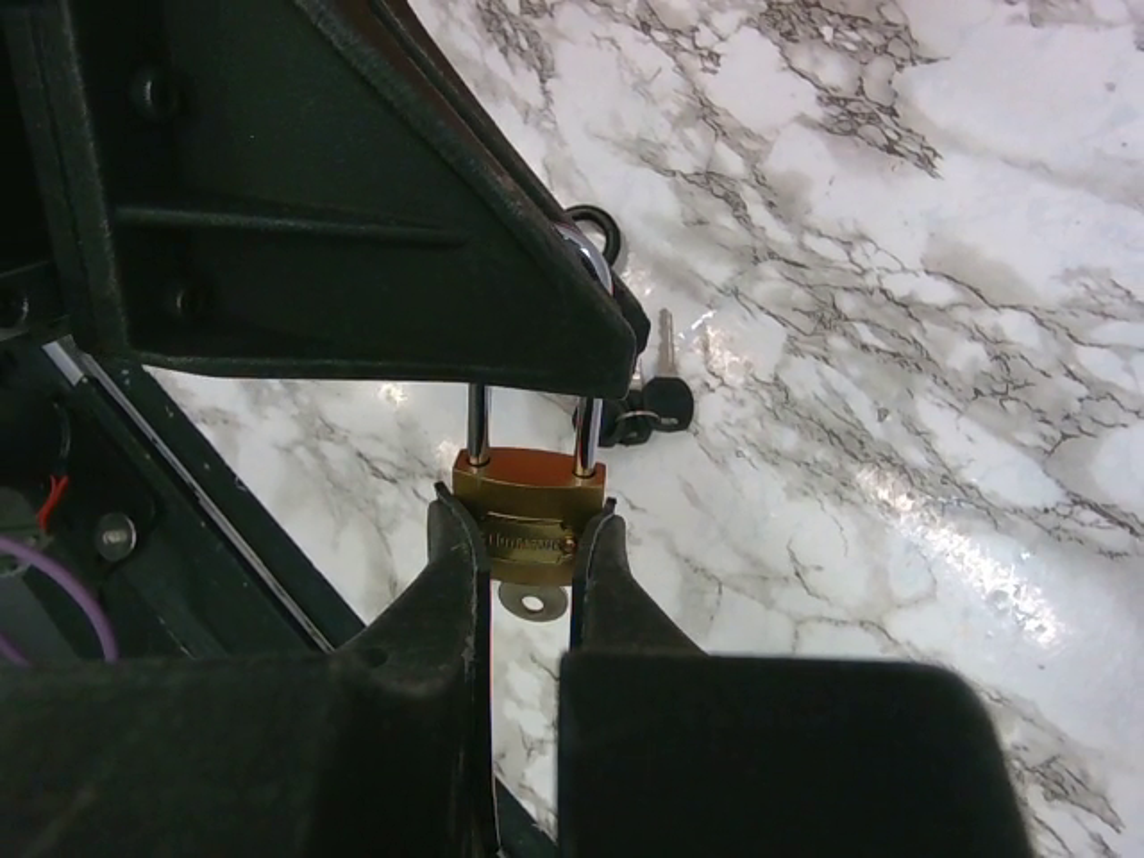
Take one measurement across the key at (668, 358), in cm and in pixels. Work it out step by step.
Real span ≈ 6.3 cm
Endpoints: (668, 311), (668, 431)
Apparent span = 431 − 311 = 120 px
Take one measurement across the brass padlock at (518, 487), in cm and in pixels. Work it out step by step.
Real span ≈ 2.9 cm
Endpoints: (453, 479), (604, 499)
Apparent span = √((604 − 453)² + (499 − 479)²) = 152 px
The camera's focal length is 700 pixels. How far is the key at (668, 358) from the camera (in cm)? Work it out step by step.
Distance from the camera = focal length × real span / apparent span = 700 × 6.3 / 120 = 36.8 cm
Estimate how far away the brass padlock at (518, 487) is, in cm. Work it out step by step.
Distance from the camera = focal length × real span / apparent span = 700 × 2.9 / 152 = 13.4 cm
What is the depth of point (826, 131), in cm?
34.8
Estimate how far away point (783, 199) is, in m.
0.352
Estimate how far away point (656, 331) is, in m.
0.364
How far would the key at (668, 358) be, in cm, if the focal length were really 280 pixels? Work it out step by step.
Distance from the camera = focal length × real span / apparent span = 280 × 6.3 / 120 = 14.7 cm
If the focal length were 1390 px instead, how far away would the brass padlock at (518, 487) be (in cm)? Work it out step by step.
Distance from the camera = focal length × real span / apparent span = 1390 × 2.9 / 152 = 26.5 cm
